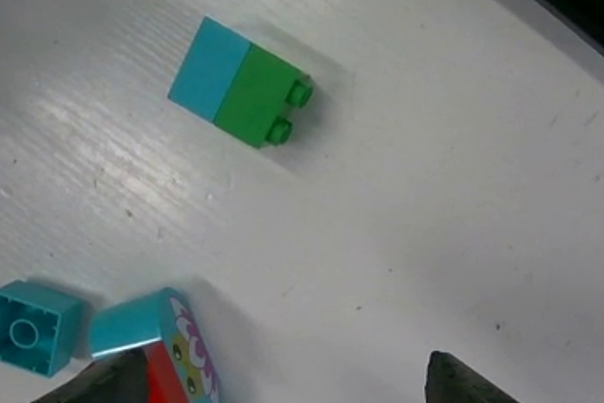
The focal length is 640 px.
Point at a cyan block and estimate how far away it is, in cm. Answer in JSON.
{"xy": [35, 320], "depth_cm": 27.2}
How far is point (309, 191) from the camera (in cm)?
26.4
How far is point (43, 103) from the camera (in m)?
0.268
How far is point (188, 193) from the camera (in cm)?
27.0
